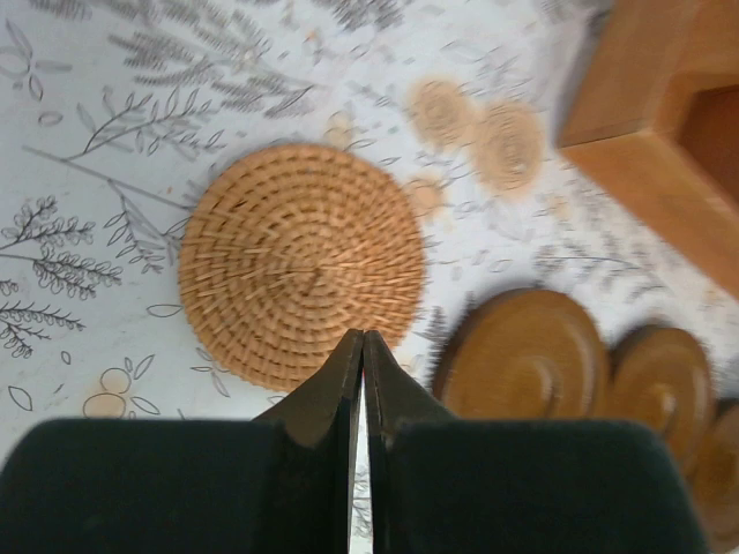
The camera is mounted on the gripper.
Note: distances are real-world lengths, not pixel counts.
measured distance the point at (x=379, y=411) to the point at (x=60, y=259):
124 millimeters.
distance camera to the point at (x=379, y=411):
81 millimeters.
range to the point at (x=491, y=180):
213 millimeters.
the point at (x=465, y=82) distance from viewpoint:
202 millimeters.
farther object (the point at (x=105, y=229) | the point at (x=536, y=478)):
The point at (x=105, y=229).
